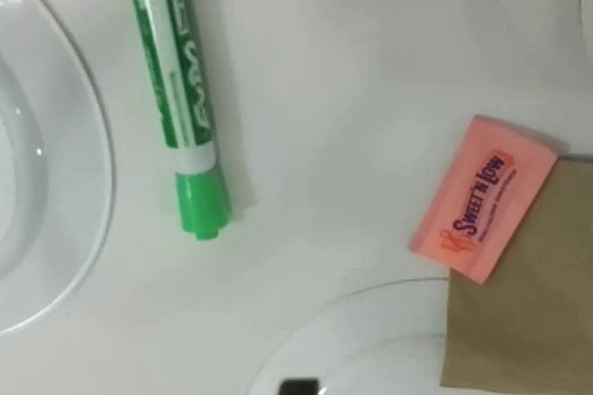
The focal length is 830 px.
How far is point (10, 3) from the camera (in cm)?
28.8
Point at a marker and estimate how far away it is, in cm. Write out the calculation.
Location: (175, 51)
Edges: (149, 75), (204, 65)
Size in the image = sqrt((204 - 149)**2 + (75 - 65)**2) = 56 px
True size ~ 1.9 cm
Depth = focal length * true size / size in the image = 830 * 1.9 / 56 = 28.2 cm
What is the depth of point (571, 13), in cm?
29.2
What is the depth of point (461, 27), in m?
0.294
